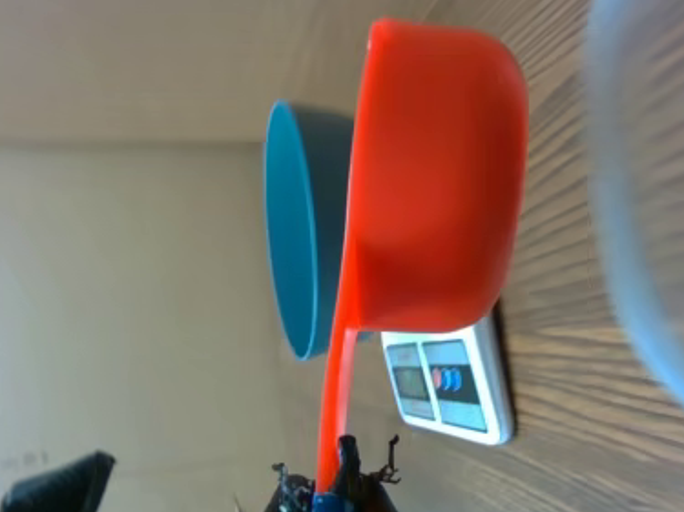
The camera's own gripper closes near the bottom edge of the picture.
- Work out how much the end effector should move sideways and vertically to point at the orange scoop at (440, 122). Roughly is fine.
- Move 2 cm right and 6 cm up.
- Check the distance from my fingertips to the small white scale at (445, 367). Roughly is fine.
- I estimate 28 cm.
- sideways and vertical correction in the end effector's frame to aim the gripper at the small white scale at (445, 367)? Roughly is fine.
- The gripper should go 6 cm right and 12 cm down.
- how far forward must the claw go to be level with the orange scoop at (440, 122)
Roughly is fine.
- I'd say 3 cm.
